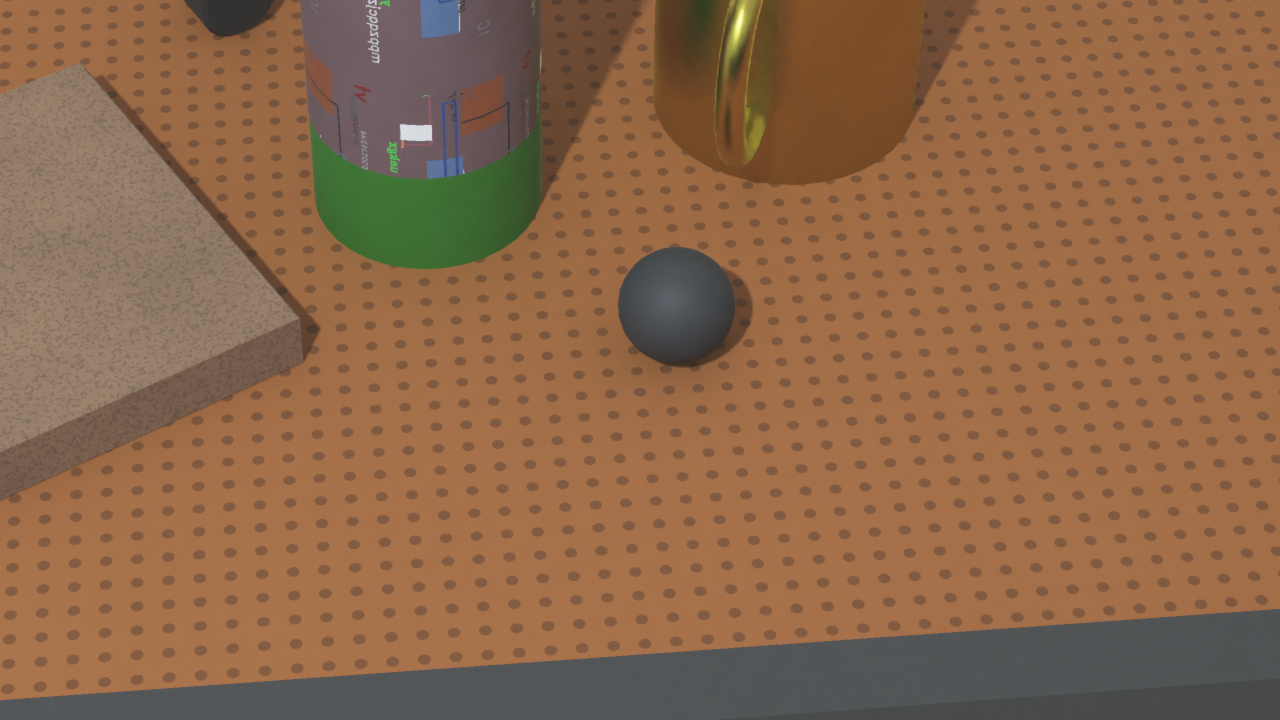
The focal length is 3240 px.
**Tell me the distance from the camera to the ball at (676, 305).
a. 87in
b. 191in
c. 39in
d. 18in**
c

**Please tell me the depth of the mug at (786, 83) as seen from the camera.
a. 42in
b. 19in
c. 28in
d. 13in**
a

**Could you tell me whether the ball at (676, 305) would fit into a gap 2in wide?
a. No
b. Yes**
b

